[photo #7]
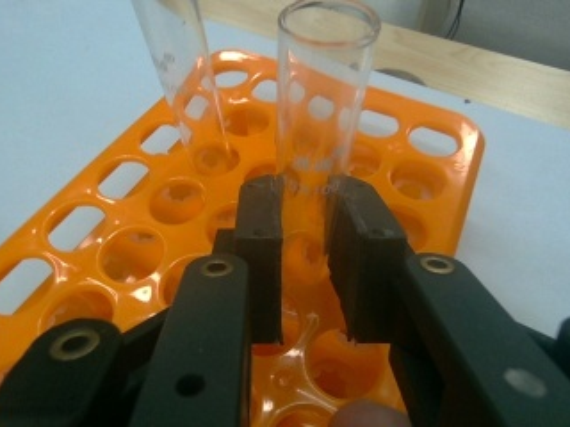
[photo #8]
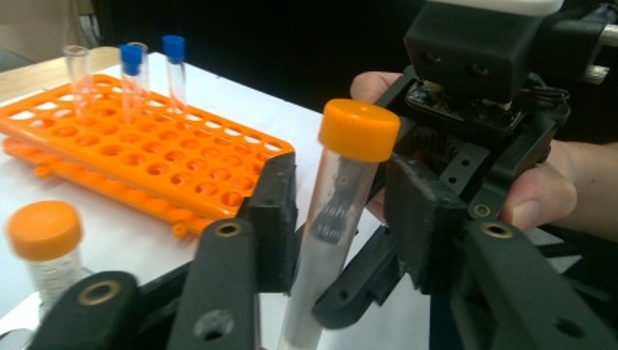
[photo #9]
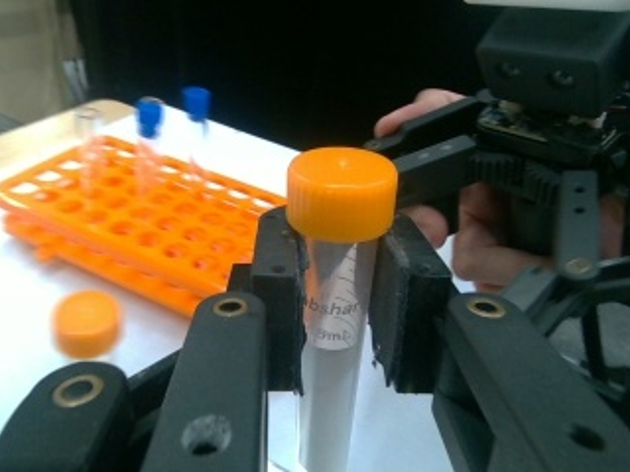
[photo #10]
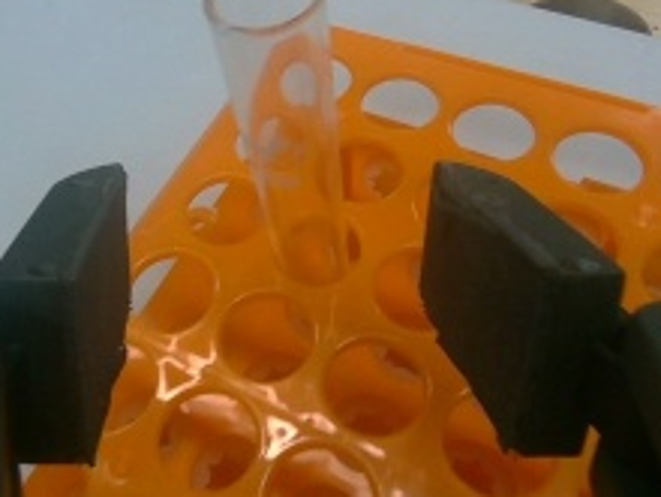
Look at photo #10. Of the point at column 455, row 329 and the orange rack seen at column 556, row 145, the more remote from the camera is the orange rack seen at column 556, row 145.
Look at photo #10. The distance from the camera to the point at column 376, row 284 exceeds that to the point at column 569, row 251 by 2.1 in.
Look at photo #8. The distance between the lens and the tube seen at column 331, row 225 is 3.7 in.
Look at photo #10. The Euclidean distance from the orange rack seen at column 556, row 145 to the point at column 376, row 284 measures 2.2 in.
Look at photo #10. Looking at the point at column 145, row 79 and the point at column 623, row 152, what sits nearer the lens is the point at column 623, row 152.
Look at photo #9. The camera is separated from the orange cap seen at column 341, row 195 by 3.2 in.
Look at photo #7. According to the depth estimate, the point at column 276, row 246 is 3.1 in from the camera.
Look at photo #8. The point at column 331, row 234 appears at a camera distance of 3.8 in.
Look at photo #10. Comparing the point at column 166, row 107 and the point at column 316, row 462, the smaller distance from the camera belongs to the point at column 316, row 462.
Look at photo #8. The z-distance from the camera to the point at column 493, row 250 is 2.4 in.
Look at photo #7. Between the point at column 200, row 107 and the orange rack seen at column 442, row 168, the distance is 3.3 in.
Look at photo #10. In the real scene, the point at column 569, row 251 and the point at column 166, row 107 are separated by 7.0 in, point to point.
